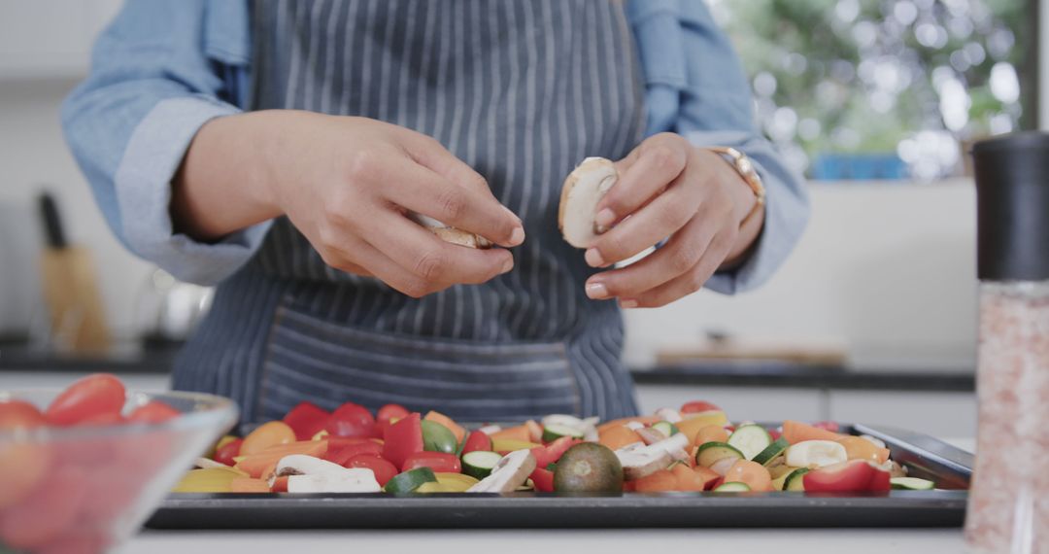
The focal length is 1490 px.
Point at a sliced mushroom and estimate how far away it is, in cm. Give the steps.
Pixel: (336, 482)
Opposite edges: (287, 484), (377, 480)
Span in pixels = √((377 − 287)² + (484 − 480)²) = 90 px
Actual span ≈ 4.7 cm
Depth = focal length × actual span / span in pixels = 1490 × 4.7 / 90 = 77.8 cm
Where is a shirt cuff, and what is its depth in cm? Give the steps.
Pixel: (155, 194)
Opposite edges: (155, 106), (195, 282)
Span in pixels = √((195 − 155)² + (282 − 106)²) = 180 px
Actual span ≈ 12.1 cm
Depth = focal length × actual span / span in pixels = 1490 × 12.1 / 180 = 100.2 cm
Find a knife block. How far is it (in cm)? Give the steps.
Pixel: (74, 299)
Opposite edges: (59, 249), (88, 352)
Span in pixels = √((88 − 59)² + (352 − 249)²) = 107 px
Actual span ≈ 14.3 cm
Depth = focal length × actual span / span in pixels = 1490 × 14.3 / 107 = 199.1 cm
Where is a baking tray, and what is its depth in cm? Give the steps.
Pixel: (599, 506)
Opposite edges: (146, 526), (964, 495)
Span in pixels = √((964 − 146)² + (526 − 495)²) = 819 px
Actual span ≈ 41.5 cm
Depth = focal length × actual span / span in pixels = 1490 × 41.5 / 819 = 75.5 cm
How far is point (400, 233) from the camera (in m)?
0.818
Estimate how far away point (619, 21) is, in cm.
118.1
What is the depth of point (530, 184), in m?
1.137
